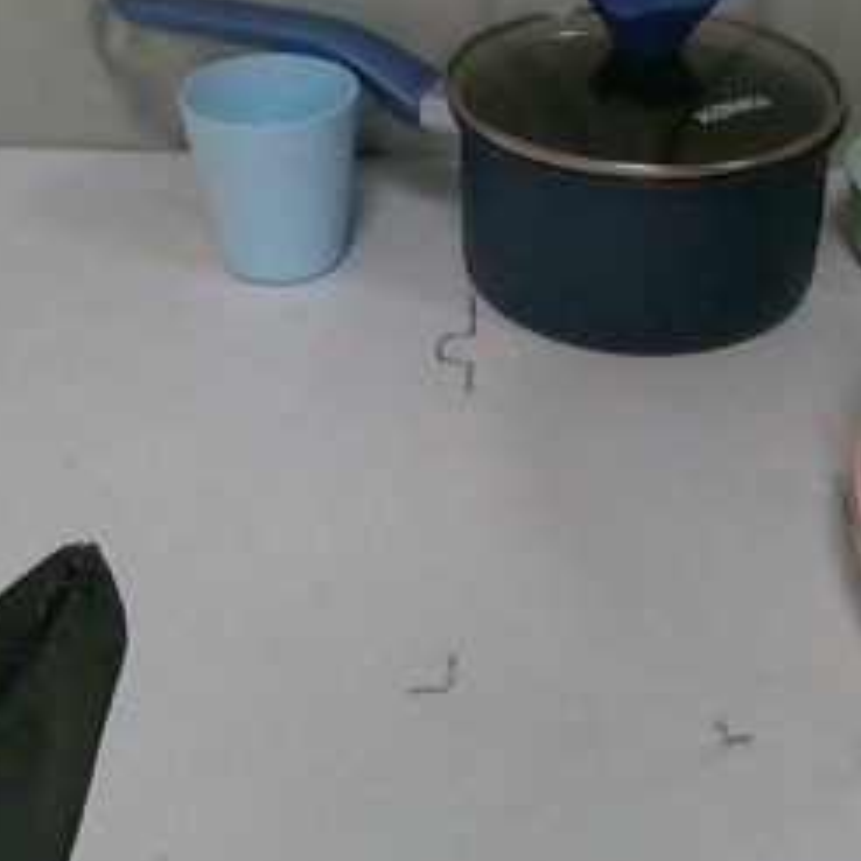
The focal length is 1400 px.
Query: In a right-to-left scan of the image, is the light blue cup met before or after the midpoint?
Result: after
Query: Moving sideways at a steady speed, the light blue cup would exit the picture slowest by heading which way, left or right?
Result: right
